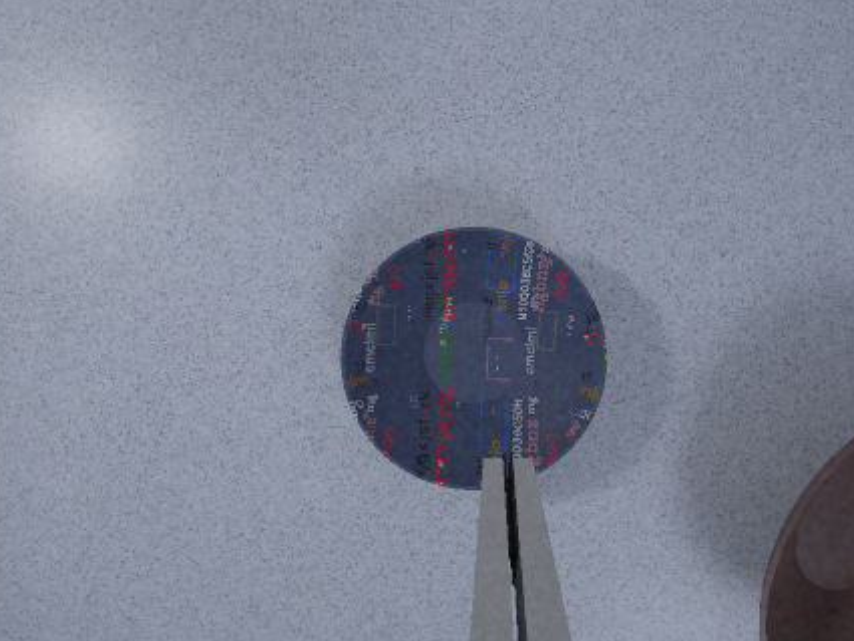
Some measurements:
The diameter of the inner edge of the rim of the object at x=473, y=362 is 11 cm.
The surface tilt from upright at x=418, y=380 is 53 deg.
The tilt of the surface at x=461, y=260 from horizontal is 42 deg.
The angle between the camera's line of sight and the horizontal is 83 deg.
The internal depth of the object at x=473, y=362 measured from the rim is 3 cm.
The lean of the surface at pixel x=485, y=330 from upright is 90 deg.
